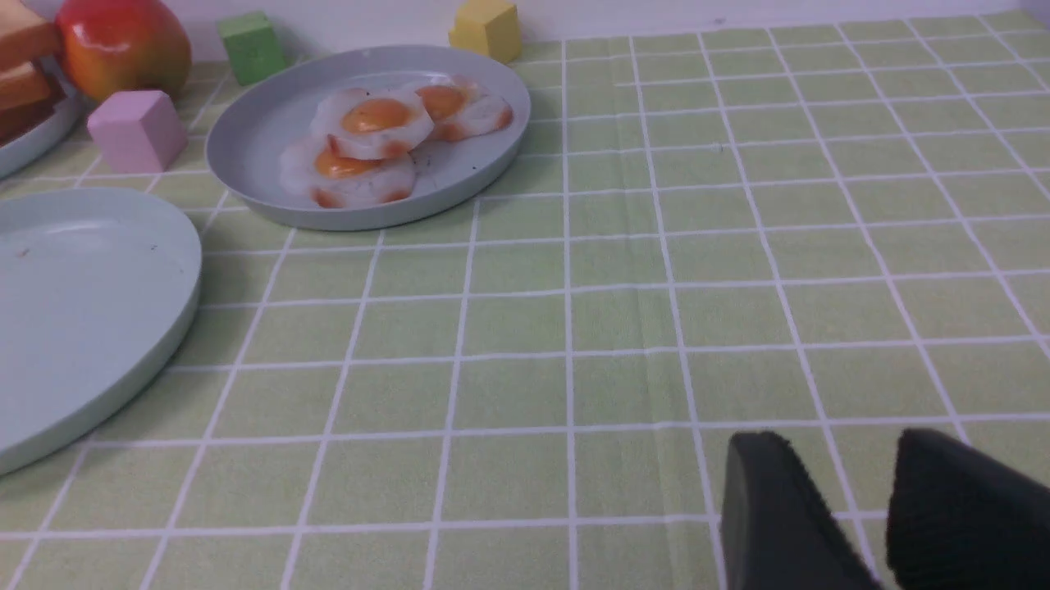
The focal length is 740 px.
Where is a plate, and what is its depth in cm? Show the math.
Location: (264, 121)
Endpoints: (211, 170), (530, 106)
Size in pixels = √((530 − 211)² + (170 − 106)²) = 325 px
Physical size ≈ 18.7 cm
Distance from the camera = focal length × physical size / size in pixels = 740 × 18.7 / 325 = 42.6 cm
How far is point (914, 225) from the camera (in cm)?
36.4
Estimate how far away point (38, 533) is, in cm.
27.0
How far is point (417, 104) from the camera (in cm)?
43.0
